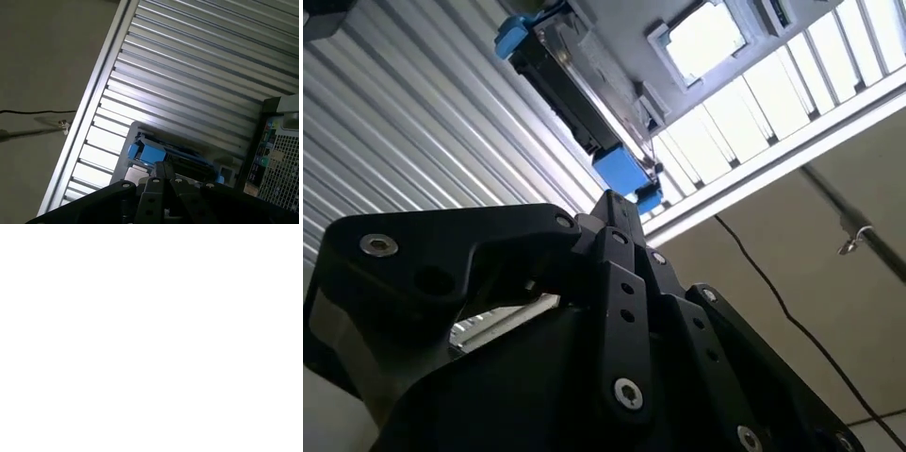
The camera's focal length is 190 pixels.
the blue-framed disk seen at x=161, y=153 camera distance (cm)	22
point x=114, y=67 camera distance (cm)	38
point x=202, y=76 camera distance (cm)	38
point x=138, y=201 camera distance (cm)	11
